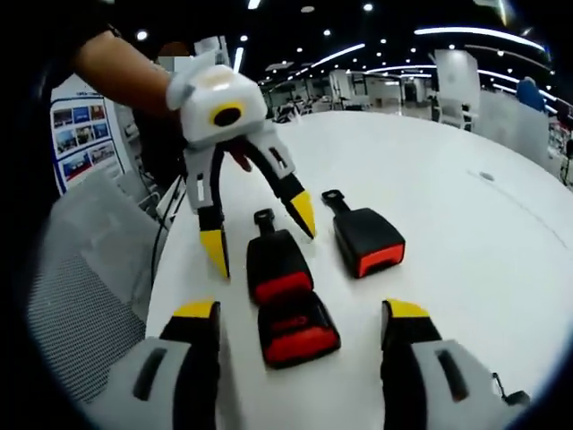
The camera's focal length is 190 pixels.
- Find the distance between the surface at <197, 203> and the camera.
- 165 mm
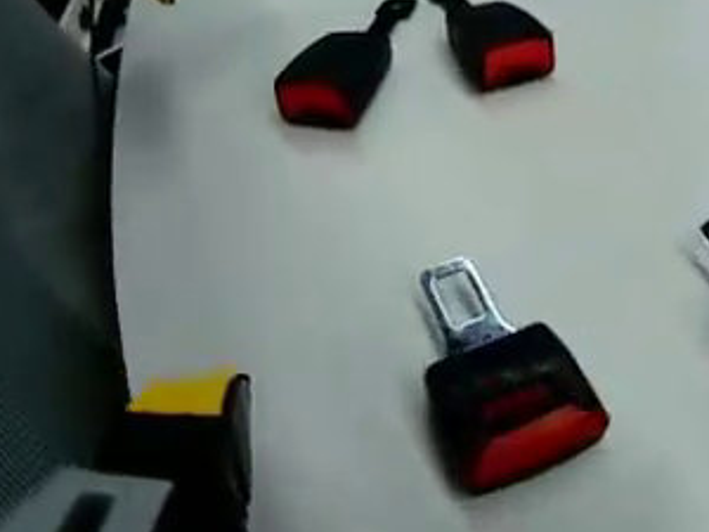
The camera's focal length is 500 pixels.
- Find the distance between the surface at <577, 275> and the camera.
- 188 mm
